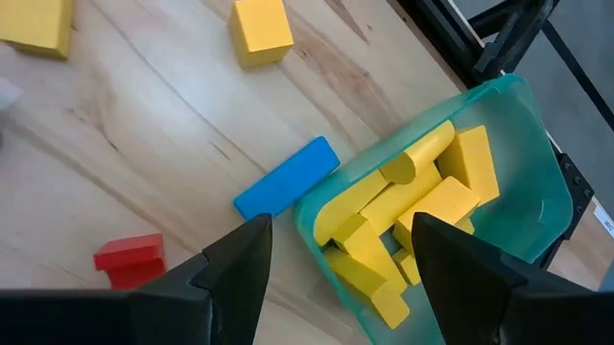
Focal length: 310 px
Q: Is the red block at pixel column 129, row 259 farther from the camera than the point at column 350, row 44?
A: No.
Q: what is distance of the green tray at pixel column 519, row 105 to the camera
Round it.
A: About 22 cm.
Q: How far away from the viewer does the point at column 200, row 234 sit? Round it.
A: About 20 cm.
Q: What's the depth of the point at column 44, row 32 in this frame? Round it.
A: About 16 cm.
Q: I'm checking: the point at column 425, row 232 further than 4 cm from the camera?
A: Yes.
